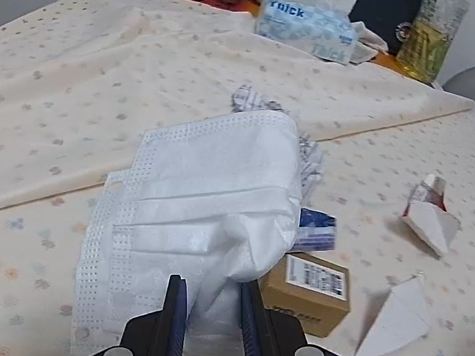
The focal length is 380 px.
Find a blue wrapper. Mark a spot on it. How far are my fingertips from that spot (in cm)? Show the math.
Where the fingertips would meet: at (209, 289), depth: about 13.1 cm
Blue wrapper: at (315, 221), depth: about 19.1 cm
Forward = object depth - fingertip depth = 19.1 - 13.1 = 6.0 cm
Right of the fingertips: about 5.5 cm
Down from the fingertips: about -1.9 cm
Straight-line distance = sqrt(forward^2 + right^2 + down^2) = sqrt(6.0^2 + 5.5^2 + (-1.9)^2) = 8.4 cm
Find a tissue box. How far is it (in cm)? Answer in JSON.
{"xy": [303, 28], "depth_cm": 46.1}
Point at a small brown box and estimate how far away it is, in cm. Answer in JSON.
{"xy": [309, 292], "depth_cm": 17.2}
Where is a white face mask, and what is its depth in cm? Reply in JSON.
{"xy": [204, 215], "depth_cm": 12.5}
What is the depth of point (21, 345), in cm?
14.7
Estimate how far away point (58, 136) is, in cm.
25.4
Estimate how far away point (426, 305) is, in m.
0.22
